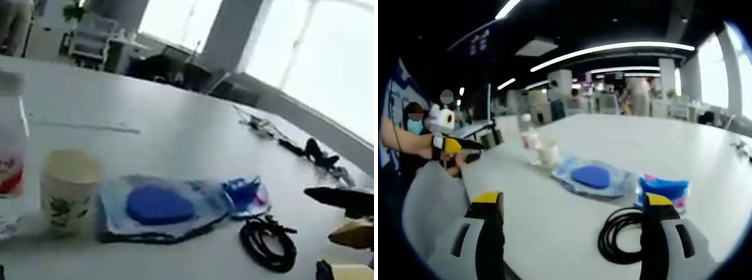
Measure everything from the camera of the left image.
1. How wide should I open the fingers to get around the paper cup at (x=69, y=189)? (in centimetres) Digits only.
5.9
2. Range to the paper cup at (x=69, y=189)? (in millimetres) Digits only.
270
